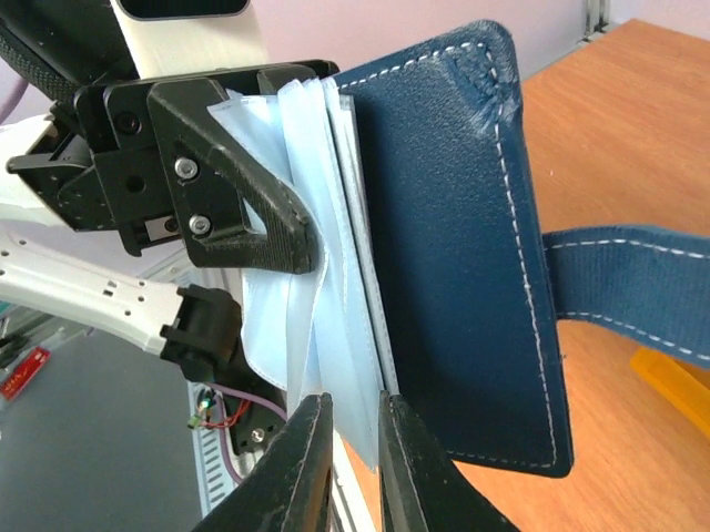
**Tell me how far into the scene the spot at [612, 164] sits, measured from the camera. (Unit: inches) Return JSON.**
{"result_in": 21.5}

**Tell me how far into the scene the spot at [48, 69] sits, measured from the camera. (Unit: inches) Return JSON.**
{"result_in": 7.6}

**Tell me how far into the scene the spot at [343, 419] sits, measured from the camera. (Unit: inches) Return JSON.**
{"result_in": 4.6}

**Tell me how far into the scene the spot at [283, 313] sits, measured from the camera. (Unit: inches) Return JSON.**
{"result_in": 5.4}

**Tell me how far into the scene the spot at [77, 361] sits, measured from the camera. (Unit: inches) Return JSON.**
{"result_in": 27.3}

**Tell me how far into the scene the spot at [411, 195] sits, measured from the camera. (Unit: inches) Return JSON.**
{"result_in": 3.5}

